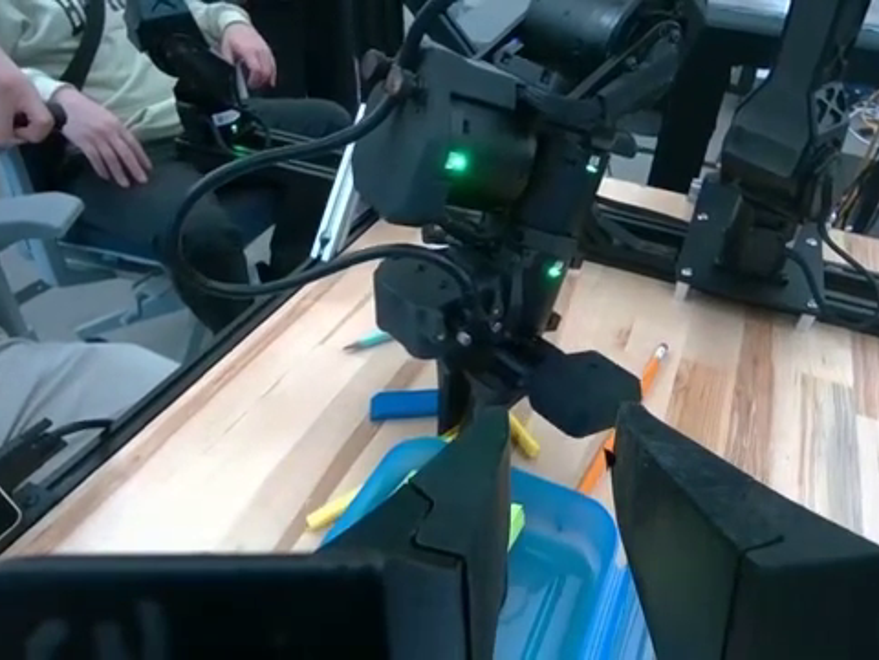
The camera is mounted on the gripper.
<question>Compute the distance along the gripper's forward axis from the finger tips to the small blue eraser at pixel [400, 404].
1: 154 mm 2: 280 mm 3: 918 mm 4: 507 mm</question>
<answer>2</answer>
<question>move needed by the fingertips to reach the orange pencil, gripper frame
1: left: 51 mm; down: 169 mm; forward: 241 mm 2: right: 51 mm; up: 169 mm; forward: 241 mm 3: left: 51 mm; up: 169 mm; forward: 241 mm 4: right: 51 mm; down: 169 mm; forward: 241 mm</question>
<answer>4</answer>
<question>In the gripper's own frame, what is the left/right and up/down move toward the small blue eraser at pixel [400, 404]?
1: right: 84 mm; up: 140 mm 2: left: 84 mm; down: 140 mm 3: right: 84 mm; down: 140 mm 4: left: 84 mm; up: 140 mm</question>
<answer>2</answer>
